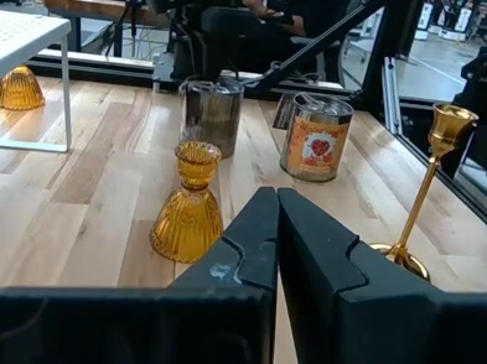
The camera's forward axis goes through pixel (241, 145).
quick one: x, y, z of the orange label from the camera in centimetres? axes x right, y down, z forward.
[9.2, -0.9, 48.7]
